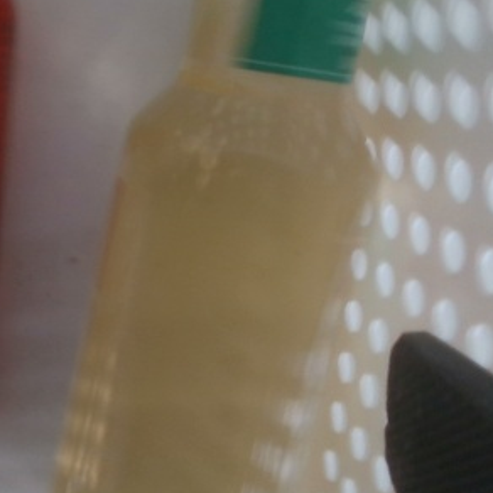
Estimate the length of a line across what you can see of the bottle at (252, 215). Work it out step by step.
Actual size: about 6.1 cm
Endpoints: (117, 189), (351, 234)
Size in pixels = sqrt((351 - 117)^2 + (234 - 189)^2) = 238 px
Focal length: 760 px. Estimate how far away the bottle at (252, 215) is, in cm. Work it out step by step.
Depth = focal length * actual size / size in pixels = 760 * 6.1 / 238 = 19.5 cm
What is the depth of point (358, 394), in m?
0.212
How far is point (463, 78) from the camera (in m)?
0.176
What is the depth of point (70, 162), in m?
0.229
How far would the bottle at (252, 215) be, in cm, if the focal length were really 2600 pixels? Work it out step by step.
Depth = focal length * actual size / size in pixels = 2600 * 6.1 / 238 = 66.6 cm
